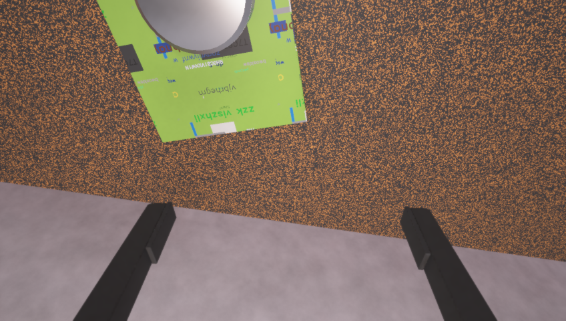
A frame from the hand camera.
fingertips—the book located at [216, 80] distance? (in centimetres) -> approximately 21.8 centimetres
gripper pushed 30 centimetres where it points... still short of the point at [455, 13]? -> no
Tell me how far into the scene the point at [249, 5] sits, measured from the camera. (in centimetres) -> approximately 21.1 centimetres
